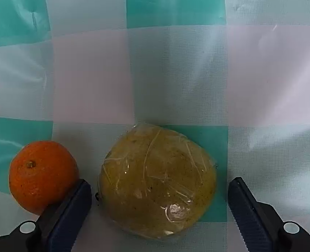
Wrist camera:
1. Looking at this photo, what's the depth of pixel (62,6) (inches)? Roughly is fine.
Around 4 in
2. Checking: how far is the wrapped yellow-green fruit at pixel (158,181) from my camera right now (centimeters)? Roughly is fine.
Around 10 cm
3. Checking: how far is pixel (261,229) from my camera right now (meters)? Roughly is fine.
Around 0.07 m
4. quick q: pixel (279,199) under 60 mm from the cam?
Nope
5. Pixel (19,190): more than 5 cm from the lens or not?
Yep
